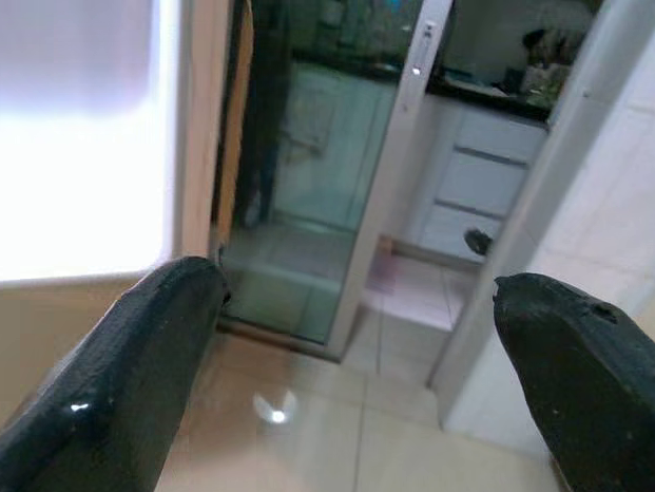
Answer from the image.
Compute the depth of pixel (63, 51) in camera coordinates. 25.9 centimetres
dist pixel (63, 51) to pixel (480, 437)? 110.9 centimetres
Report the depth value at pixel (410, 416). 106.2 centimetres
Looking at this photo, what's the depth of pixel (480, 437)? 103.6 centimetres
When you look at this picture and think about how far things are from the camera, which would you say is nearer, pixel (367, 389) or pixel (315, 12)? pixel (315, 12)
